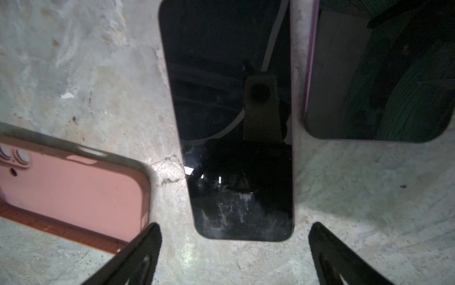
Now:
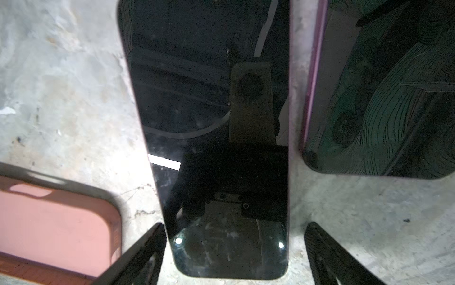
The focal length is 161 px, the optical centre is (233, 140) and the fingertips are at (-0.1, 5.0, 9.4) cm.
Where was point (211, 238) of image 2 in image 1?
[226, 201]
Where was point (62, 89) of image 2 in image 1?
[111, 76]
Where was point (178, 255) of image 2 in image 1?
[198, 217]
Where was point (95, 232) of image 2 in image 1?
[129, 198]
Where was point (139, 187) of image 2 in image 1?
[166, 158]
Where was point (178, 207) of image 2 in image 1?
[198, 175]
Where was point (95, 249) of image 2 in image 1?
[128, 213]
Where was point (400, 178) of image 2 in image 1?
[393, 144]
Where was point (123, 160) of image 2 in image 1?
[155, 135]
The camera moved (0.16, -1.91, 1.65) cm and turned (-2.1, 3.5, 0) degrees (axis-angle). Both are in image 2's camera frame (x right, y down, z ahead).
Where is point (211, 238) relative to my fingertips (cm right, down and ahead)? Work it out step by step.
In image 1: (226, 201)
Lens distortion: small
Corrected for the turn = (226, 201) rotated by (2.1, -3.5, 0) degrees = (216, 195)
Disparity in y = 195 - 238 = -43 px
Pixels from centre = 195 - 140 = 55 px
Depth = (focal length * move down - pixels from centre * move ahead) / disparity = (161 * (-1.91) - 55 * 1.65) / (-43) = (-307.51 - 90.75) / (-43) = -398.26 / (-43) = 9.3 cm
Right of the camera ≈ -1.3 cm
Down from the camera ≈ 5.3 cm
From the fingertips = (right, down, depth) - fingertips = (-1.3, 5.3, 9.3) - (-0.1, 5.0, 9.4) = (-1.2, 0.3, -0.1) cm
If I closed now, would that point be between the fingertips? yes
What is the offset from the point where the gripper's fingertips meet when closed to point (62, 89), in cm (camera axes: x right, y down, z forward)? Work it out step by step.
In image 1: (111, 76)
Lens distortion: small
Corrected for the turn = (111, 76) rotated by (2.1, -3.5, 0) degrees = (93, 66)
Disparity in x = 93 - 62 = 31 px
Pixels from centre = 93 - 233 = -140 px
Depth = (focal length * move right - pixels from centre * move ahead) / disparity = (161 * 0.16 - (-140) * 1.65) / 31 = (25.76 - (-231)) / 31 = 256.76 / 31 = 8.3 cm
Right of the camera ≈ -8.9 cm
Down from the camera ≈ -2.5 cm
From the fingertips = (right, down, depth) - fingertips = (-8.9, -2.5, 8.3) - (-0.1, 5.0, 9.4) = (-8.8, -7.5, -1.1) cm
If I closed now, would that point be between the fingertips? no
